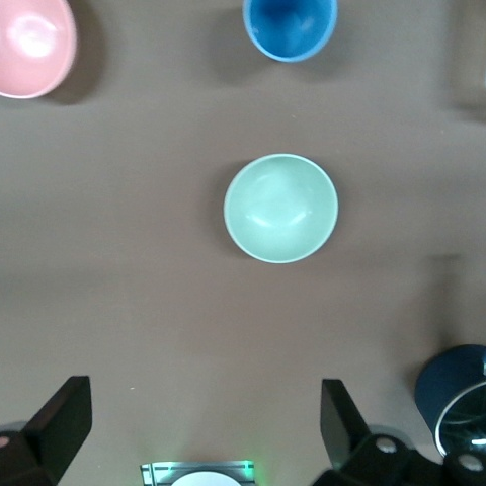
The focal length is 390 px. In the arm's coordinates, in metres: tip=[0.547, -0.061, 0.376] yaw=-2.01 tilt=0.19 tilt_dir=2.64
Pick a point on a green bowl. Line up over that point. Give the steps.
Green bowl: pixel (280, 201)
Where the gripper would land: (226, 212)
Gap right in the image: about 0.071 m
Gap up in the image: about 0.002 m
Image right, in the arm's axes = (cos(yaw), sin(yaw)) = (cos(-2.01), sin(-2.01)) = (-0.425, -0.905)
Image up, in the arm's axes = (-sin(yaw), cos(yaw)) = (0.905, -0.425)
Move = gap right * image right + gap up * image up = 0.071 * (-0.425, -0.905) + 0.002 * (0.905, -0.425) = (-0.028, -0.065) m
Goal = tip + move = (0.547, -0.061) + (-0.028, -0.065) = (0.519, -0.126) m
Length of the move = sqrt((-0.028)^2 + (-0.065)^2) = 0.071 m
Already lined up (within 0.02 m)? 0.071 >= 0.02, so no
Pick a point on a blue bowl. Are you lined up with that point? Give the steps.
Blue bowl: pixel (290, 30)
Where the gripper would land: (226, 212)
Gap right in the image: about 0.077 m
Gap up in the image: about 0.204 m
Image right, in the arm's axes = (cos(yaw), sin(yaw)) = (cos(-2.01), sin(-2.01)) = (-0.425, -0.905)
Image up, in the arm's axes = (-sin(yaw), cos(yaw)) = (0.905, -0.425)
Move = gap right * image right + gap up * image up = 0.077 * (-0.425, -0.905) + 0.204 * (0.905, -0.425) = (0.152, -0.156) m
Goal = tip + move = (0.547, -0.061) + (0.152, -0.156) = (0.699, -0.217) m
Length of the move = sqrt(0.152^2 + (-0.156)^2) = 0.218 m
Lined up (within 0.02 m)? 0.218 >= 0.02, so no
